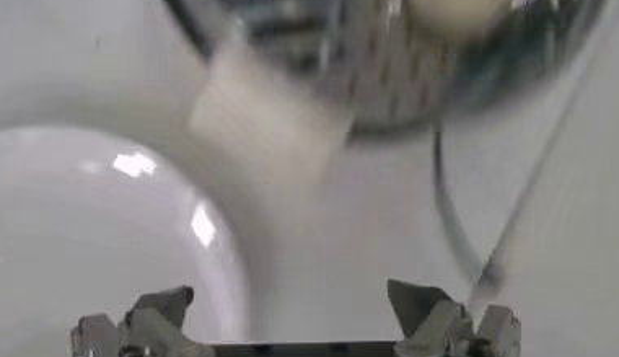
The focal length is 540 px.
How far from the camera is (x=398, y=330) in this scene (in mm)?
530

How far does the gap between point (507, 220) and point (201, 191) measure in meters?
0.328

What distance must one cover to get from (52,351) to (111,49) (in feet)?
0.842

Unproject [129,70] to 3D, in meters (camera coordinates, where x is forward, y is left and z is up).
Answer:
(0.456, 0.156, 0.093)

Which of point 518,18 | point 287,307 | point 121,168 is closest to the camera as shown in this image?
point 518,18

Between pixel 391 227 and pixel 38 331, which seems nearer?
pixel 38 331

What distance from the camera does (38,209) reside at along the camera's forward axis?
1.386 feet

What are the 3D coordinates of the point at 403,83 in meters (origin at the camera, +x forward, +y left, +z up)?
(0.374, -0.064, 0.065)

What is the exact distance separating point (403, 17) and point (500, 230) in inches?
11.42

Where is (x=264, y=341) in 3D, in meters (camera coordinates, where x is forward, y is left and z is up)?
(0.489, 0.042, -0.149)

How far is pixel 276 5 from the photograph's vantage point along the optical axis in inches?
13.76

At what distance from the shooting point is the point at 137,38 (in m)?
0.460

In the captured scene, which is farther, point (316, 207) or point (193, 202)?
point (316, 207)

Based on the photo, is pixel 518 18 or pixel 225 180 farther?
pixel 225 180

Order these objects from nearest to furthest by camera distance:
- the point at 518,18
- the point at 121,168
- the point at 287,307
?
the point at 518,18, the point at 121,168, the point at 287,307

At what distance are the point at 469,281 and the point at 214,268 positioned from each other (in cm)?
26.8

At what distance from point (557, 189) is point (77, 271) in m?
0.497

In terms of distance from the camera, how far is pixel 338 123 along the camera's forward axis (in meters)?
0.297

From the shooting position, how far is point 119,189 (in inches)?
17.25

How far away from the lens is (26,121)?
1.402 ft

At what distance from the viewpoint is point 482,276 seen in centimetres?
56.5

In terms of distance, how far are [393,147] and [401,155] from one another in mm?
12

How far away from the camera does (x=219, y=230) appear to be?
452mm
